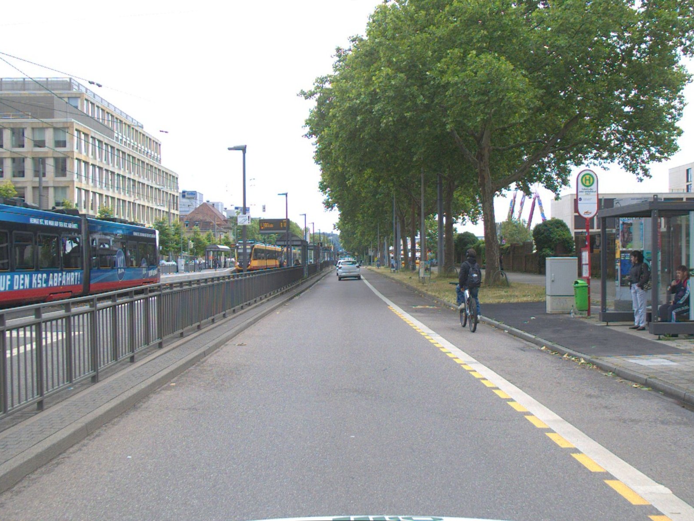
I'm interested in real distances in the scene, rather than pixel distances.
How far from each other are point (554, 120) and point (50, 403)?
97.9ft

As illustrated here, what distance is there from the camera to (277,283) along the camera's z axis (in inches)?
1135

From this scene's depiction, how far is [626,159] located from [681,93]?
4675mm

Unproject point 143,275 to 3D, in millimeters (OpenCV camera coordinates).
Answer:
(-10683, 745, 36878)

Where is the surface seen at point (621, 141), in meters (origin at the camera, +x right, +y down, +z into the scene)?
(13.30, -5.49, 33.81)

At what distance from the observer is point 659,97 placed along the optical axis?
3369cm

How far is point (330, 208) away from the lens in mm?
59165

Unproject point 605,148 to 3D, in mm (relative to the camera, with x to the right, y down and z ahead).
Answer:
(13917, -5724, 37547)

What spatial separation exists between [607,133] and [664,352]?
25.7m

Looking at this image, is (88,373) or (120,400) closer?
(120,400)

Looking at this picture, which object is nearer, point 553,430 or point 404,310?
point 553,430

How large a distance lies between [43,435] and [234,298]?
1199 centimetres

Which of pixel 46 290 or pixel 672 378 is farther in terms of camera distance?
pixel 46 290

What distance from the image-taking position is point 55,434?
580 centimetres

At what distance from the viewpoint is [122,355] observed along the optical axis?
9064mm

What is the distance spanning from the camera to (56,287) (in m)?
25.8

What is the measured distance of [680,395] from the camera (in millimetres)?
8331

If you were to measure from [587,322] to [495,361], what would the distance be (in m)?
6.15

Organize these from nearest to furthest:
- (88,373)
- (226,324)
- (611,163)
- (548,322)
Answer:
(88,373) → (226,324) → (548,322) → (611,163)

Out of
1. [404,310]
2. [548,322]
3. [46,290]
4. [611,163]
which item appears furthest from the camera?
[611,163]

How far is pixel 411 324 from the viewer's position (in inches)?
700

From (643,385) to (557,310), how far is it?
985 centimetres

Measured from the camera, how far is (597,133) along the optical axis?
34761 millimetres
